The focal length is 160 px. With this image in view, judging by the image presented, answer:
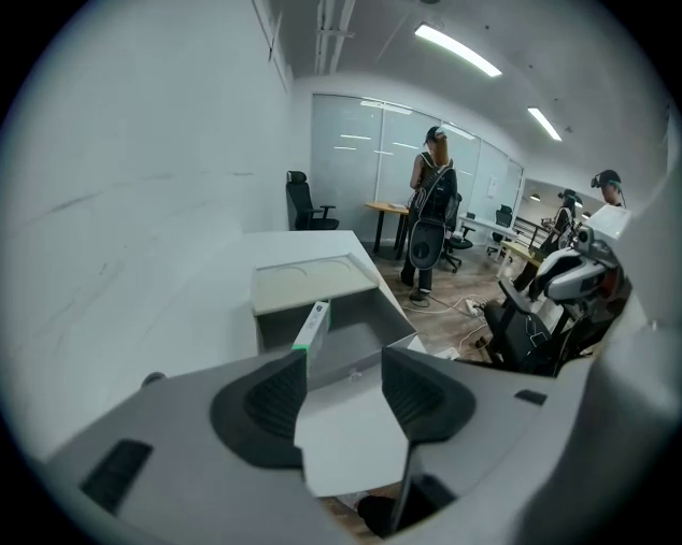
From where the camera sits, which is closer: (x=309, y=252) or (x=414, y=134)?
(x=309, y=252)

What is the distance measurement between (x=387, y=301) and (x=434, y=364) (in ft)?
0.812

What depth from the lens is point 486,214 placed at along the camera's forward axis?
8.297 feet

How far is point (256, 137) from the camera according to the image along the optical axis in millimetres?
732

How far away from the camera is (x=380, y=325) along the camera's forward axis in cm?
30.4

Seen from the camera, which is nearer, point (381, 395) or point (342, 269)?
point (381, 395)

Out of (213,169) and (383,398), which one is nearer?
(383,398)

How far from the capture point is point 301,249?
0.596 m

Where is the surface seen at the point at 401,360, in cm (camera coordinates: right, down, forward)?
(2.9, 4.2, 6.9)

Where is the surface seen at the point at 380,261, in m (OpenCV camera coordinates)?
(0.494, -0.136, 2.004)

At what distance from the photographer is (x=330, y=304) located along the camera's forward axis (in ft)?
0.959

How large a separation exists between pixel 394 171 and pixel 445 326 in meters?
2.113

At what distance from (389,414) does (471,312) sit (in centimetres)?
159.7

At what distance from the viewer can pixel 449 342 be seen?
101.7 cm

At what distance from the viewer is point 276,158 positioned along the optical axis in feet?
3.900

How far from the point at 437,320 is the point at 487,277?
4.801 ft

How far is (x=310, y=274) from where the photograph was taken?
335 millimetres
